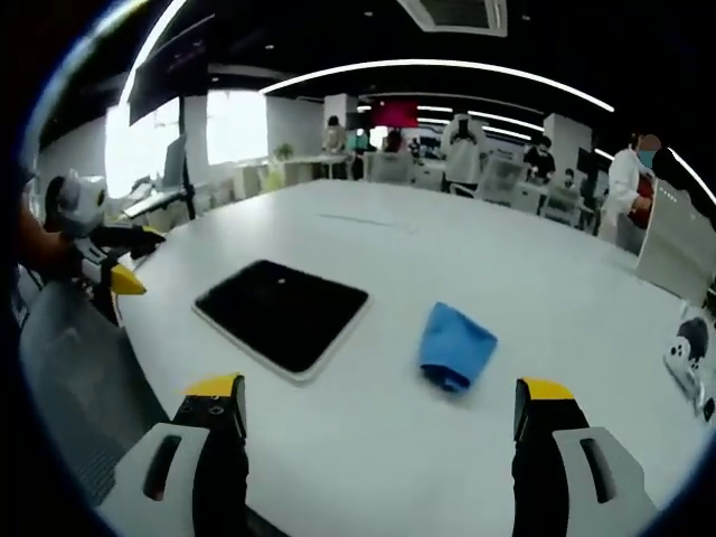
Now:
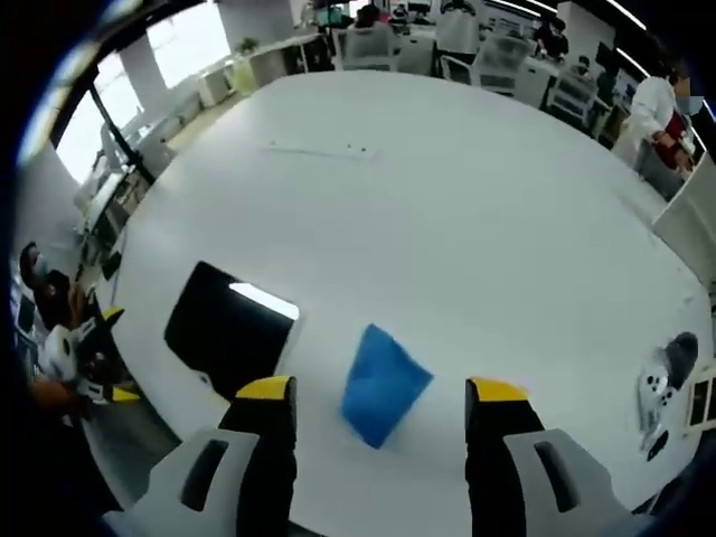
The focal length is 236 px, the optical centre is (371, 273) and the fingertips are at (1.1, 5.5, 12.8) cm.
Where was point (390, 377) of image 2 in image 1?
[462, 335]
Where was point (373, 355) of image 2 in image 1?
[443, 320]
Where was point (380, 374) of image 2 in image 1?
[453, 332]
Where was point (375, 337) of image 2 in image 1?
[443, 309]
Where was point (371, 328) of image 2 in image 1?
[438, 304]
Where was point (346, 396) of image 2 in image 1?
[421, 348]
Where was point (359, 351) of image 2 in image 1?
[431, 317]
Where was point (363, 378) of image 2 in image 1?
[437, 333]
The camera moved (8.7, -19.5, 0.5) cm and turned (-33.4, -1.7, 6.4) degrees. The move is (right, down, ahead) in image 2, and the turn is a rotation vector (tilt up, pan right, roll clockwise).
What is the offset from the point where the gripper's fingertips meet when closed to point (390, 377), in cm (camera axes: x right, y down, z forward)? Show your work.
Same point in image 1: (462, 335)
Lens distortion: small
Corrected for the turn = (462, 335) rotated by (33.4, 1.7, -6.4) degrees = (472, 182)
Disparity in y = 182 - 377 = -195 px
Pixels from centre = 182 - 273 = -91 px
Depth = (focal length * move down - pixels from centre * move ahead) / disparity = (236 * (-19.5) - (-91) * 0.5) / (-195) = (-4602 - (-45.5)) / (-195) = -4556.5 / (-195) = 23.4 cm
Right of the camera ~ 2.1 cm
Down from the camera ~ 11.0 cm
Offset = (right, down, depth) - fingertips = (2.1, 11.0, 23.4) - (1.1, 5.5, 12.8) = (1.0, 5.5, 10.6) cm
If I closed now, would that point be between the fingertips? no
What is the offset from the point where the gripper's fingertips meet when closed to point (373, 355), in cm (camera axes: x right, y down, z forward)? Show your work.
Same point in image 1: (443, 320)
Lens distortion: small
Corrected for the turn = (443, 320) rotated by (33.4, 1.7, -6.4) degrees = (453, 167)
Disparity in y = 167 - 355 = -188 px
Pixels from centre = 167 - 273 = -106 px
Depth = (focal length * move down - pixels from centre * move ahead) / disparity = (236 * (-19.5) - (-106) * 0.5) / (-188) = (-4602 - (-53)) / (-188) = -4549 / (-188) = 24.2 cm
Right of the camera ~ 0.2 cm
Down from the camera ~ 8.7 cm
Offset = (right, down, depth) - fingertips = (0.2, 8.7, 24.2) - (1.1, 5.5, 12.8) = (-0.9, 3.2, 11.4) cm
If I closed now, would that point be between the fingertips? no
